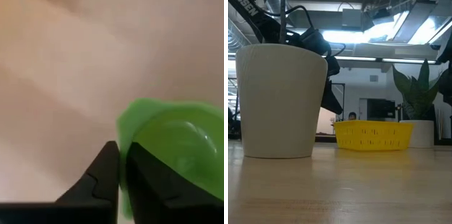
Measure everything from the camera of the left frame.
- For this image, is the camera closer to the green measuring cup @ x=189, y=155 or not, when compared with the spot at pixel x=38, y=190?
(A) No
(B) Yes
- (B)
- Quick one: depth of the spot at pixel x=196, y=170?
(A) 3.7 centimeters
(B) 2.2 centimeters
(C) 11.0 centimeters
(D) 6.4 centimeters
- (C)
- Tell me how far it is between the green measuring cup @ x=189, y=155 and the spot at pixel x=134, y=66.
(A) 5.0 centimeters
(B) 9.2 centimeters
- (A)
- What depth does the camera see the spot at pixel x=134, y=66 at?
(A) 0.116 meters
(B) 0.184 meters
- (A)
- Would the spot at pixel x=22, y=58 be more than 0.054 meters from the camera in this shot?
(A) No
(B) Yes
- (B)
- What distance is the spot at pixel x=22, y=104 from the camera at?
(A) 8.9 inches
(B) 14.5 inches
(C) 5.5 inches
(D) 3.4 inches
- (C)
